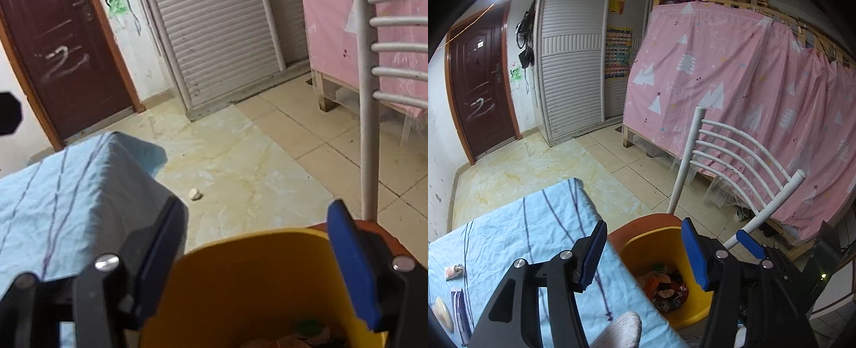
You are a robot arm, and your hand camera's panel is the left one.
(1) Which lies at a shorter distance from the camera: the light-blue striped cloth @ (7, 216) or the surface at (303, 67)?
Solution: the light-blue striped cloth @ (7, 216)
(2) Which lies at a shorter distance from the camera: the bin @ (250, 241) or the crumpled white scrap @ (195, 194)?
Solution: the bin
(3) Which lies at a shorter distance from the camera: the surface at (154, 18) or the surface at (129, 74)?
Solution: the surface at (154, 18)
